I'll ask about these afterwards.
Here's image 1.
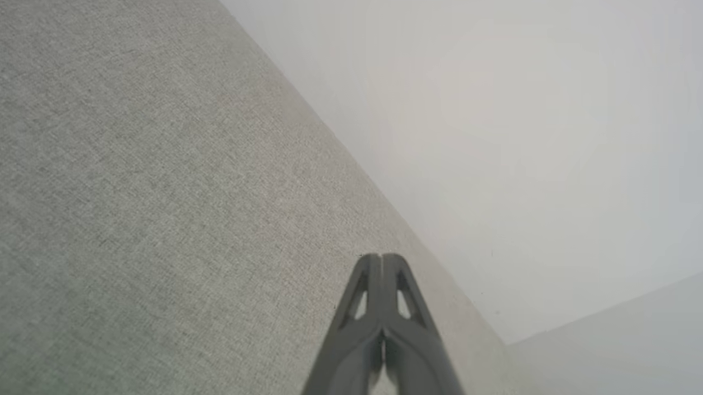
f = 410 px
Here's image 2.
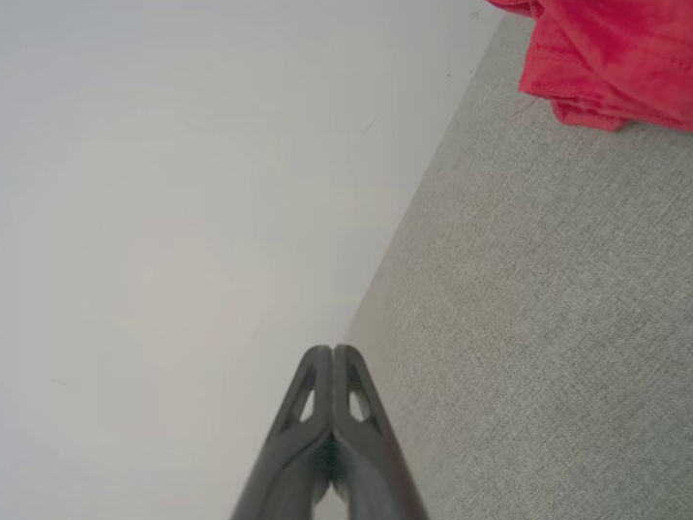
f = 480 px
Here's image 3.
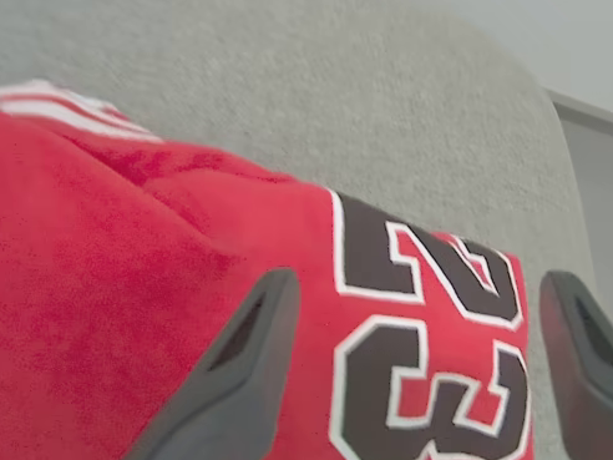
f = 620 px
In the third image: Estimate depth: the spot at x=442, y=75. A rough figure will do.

337 millimeters.

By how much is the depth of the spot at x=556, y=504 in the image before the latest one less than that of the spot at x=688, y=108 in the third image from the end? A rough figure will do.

341 millimeters.

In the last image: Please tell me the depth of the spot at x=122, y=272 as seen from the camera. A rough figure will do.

165 millimeters.

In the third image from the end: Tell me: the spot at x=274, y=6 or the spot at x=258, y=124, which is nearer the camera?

The spot at x=258, y=124.

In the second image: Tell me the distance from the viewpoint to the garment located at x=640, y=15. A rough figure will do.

158 millimeters.

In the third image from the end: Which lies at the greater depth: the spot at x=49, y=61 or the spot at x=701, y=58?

The spot at x=701, y=58.

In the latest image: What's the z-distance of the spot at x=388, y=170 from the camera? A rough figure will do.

288 millimeters.

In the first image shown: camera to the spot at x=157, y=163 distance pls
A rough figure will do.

221 millimeters.

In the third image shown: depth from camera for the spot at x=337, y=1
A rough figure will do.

329 millimeters.

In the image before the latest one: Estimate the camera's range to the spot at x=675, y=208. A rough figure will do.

167 millimeters.

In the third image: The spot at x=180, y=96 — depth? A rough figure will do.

263 millimeters.

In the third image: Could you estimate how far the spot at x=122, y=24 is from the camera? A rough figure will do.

270 millimeters.

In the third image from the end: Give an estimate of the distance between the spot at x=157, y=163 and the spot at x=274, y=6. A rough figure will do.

425 millimeters.

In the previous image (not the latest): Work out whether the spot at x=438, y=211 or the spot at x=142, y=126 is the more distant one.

The spot at x=142, y=126.

